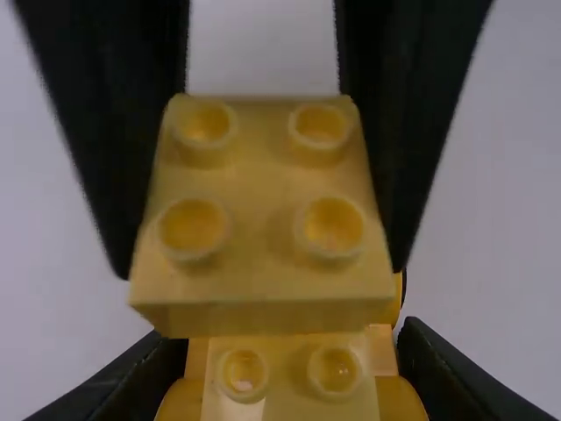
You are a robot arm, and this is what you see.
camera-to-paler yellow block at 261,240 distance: 5 centimetres.
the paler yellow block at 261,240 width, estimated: 3 centimetres.
